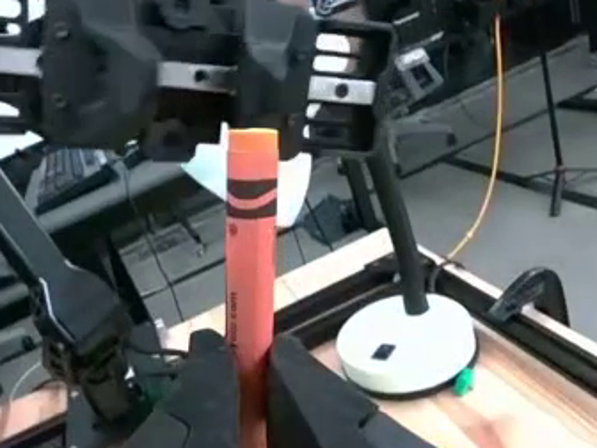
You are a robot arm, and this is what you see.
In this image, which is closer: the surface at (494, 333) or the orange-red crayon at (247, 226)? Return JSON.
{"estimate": "orange-red crayon at (247, 226)"}
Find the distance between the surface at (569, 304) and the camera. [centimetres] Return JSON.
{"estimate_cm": 189.6}
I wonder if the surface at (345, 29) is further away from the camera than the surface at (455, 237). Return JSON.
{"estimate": false}
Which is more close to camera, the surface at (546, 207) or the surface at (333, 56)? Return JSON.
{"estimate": "surface at (333, 56)"}
